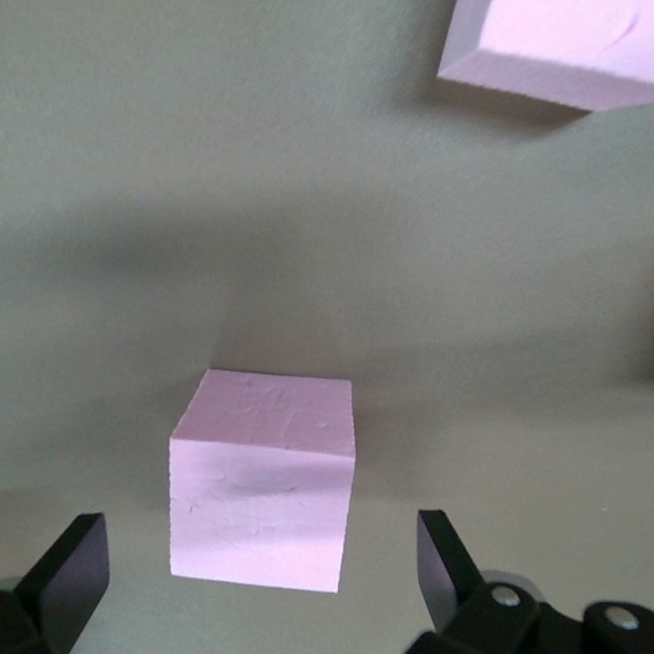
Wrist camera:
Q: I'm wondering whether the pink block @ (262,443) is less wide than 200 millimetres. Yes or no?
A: Yes.
